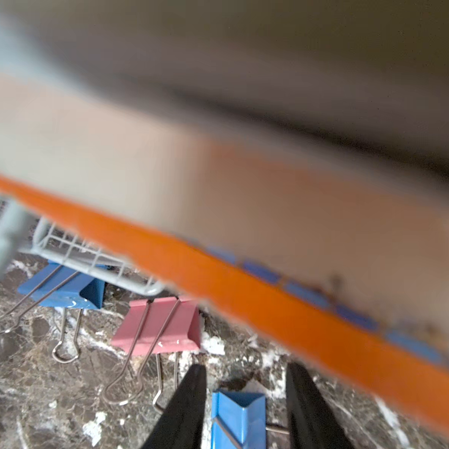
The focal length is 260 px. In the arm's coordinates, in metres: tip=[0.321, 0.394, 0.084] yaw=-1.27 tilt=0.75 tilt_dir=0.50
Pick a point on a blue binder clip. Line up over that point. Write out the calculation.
Blue binder clip: at (238, 417)
Going straight down, the gripper lands at: (265, 343)
Error right in the picture ≈ -0.016 m
Error up in the picture ≈ -0.039 m
Picture right, in the arm's axes = (cos(yaw), sin(yaw)) = (cos(-1.27), sin(-1.27)) = (0.296, -0.955)
Picture up, in the arm's axes = (-sin(yaw), cos(yaw)) = (0.955, 0.296)
Move = error right × picture right + error up × picture up = -0.016 × (0.296, -0.955) + (-0.039) × (0.955, 0.296) = (-0.042, 0.004) m
Goal = tip + move = (0.321, 0.394) + (-0.042, 0.004) = (0.279, 0.398) m
Distance to move = √((-0.042)² + 0.004²) = 0.042 m
Lined up to begin with (within 0.02 m)? 0.042 ≥ 0.02, so no
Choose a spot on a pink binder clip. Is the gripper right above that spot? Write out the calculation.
Pink binder clip: at (157, 327)
Going straight down, the gripper lands at: (265, 343)
Error right in the picture ≈ -0.066 m
Error up in the picture ≈ 0.009 m
Picture right, in the arm's axes = (cos(yaw), sin(yaw)) = (cos(-1.27), sin(-1.27)) = (0.296, -0.955)
Picture up, in the arm's axes = (-sin(yaw), cos(yaw)) = (0.955, 0.296)
Move = error right × picture right + error up × picture up = -0.066 × (0.296, -0.955) + 0.009 × (0.955, 0.296) = (-0.011, 0.066) m
Goal = tip + move = (0.321, 0.394) + (-0.011, 0.066) = (0.310, 0.460) m
Distance to move = √((-0.011)² + 0.066²) = 0.067 m
Lined up (within 0.02 m)? 0.067 ≥ 0.02, so no
